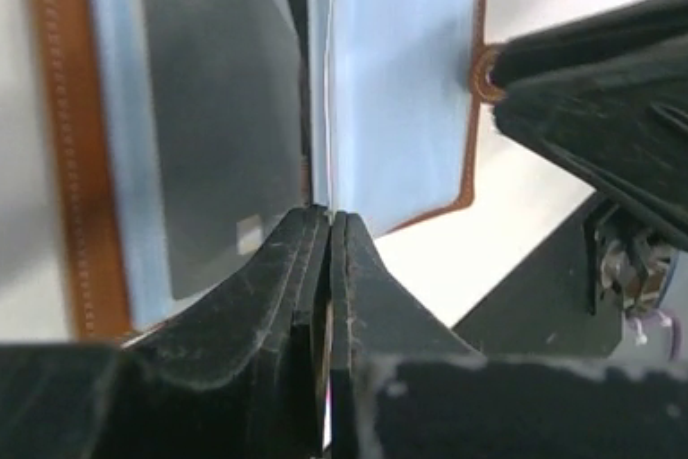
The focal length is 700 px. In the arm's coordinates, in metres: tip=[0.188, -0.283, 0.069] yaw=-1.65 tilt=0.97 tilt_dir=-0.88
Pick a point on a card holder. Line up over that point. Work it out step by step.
Card holder: pixel (239, 81)
Where the gripper would land: (185, 163)
Offset right in the image ≈ 0.018 m
Offset up in the image ≈ 0.019 m
Image right, in the arm's axes = (cos(yaw), sin(yaw)) = (cos(-1.65), sin(-1.65)) = (-0.079, -0.997)
Image up, in the arm's axes = (-sin(yaw), cos(yaw)) = (0.997, -0.079)
Move = offset right × image right + offset up × image up = 0.018 × (-0.079, -0.997) + 0.019 × (0.997, -0.079) = (0.018, -0.019) m
New position = tip + move = (0.188, -0.283) + (0.018, -0.019) = (0.206, -0.302) m
Distance to move = √(0.018² + (-0.019)²) = 0.026 m
Lined up before moving (within 0.02 m)? 0.026 ≥ 0.02, so no
